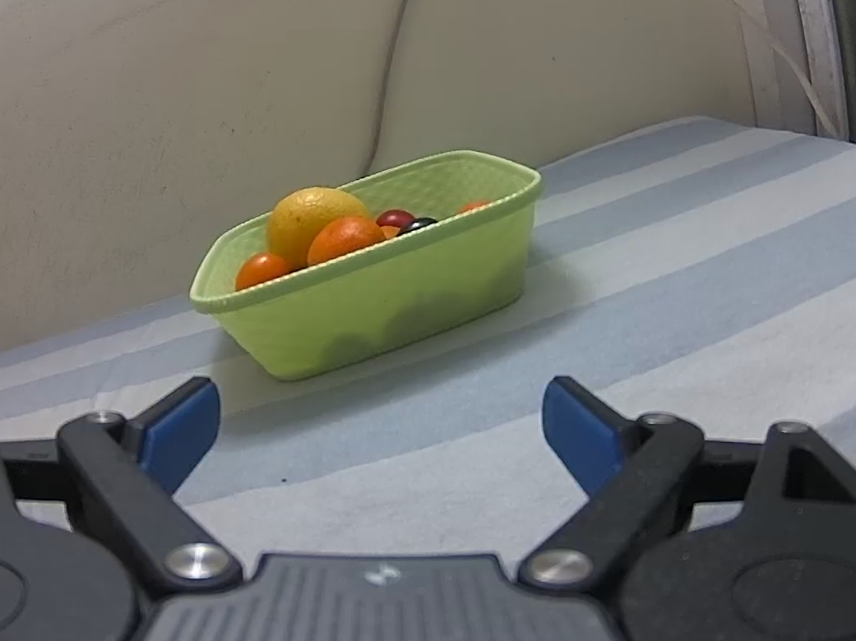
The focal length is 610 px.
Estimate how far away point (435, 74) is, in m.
0.490
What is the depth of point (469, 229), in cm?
25.6
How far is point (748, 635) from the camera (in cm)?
3.9
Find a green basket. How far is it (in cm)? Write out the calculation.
Position in the image: (384, 306)
Edges: (220, 322), (534, 206)
Apparent size = √((534 - 220)² + (322 - 206)²) = 335 px
Physical size ≈ 14.6 cm
Depth = focal length · physical size / apparent size = 610 · 14.6 / 335 = 26.6 cm
